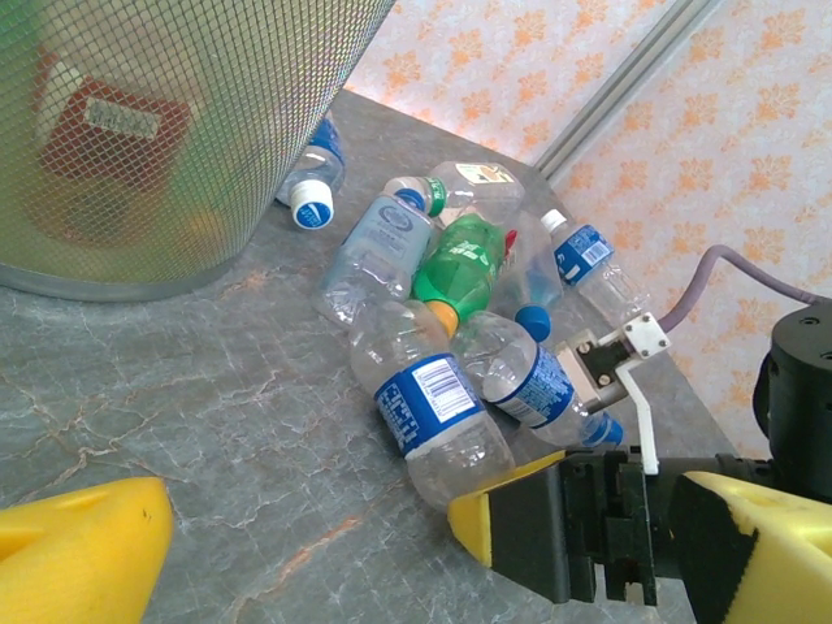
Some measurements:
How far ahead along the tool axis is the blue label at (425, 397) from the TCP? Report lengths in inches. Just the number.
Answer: 6.7
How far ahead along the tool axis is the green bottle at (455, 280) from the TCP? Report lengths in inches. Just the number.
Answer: 11.4
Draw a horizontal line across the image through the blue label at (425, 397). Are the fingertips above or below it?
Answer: below
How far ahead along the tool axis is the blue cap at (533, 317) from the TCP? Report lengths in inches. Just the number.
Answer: 13.0
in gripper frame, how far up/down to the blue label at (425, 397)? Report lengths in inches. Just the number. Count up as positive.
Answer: -3.8
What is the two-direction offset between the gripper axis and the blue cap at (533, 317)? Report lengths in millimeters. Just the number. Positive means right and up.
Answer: 101, -125
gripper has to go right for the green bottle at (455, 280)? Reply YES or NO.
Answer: YES
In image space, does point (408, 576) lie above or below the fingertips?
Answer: below
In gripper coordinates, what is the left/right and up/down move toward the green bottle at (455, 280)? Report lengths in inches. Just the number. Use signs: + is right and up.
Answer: 1.1, -2.9
